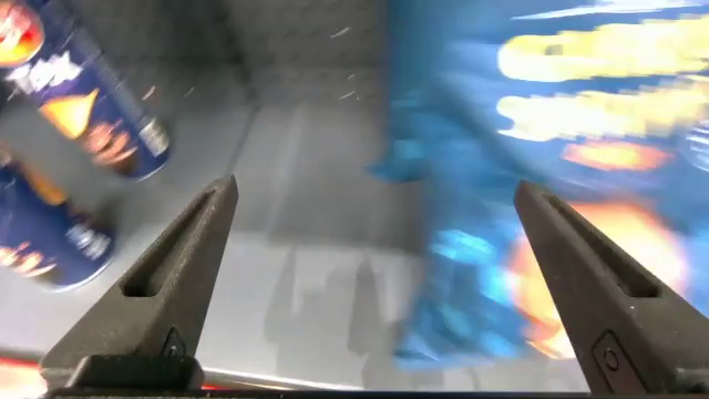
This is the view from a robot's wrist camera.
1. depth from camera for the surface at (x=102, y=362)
About 5.9 cm.
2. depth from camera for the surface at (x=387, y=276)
About 30.1 cm.
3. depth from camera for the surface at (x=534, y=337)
About 22.2 cm.
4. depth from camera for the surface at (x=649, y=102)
About 19.3 cm.
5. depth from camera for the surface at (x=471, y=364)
About 25.2 cm.
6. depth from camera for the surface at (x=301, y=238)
About 33.3 cm.
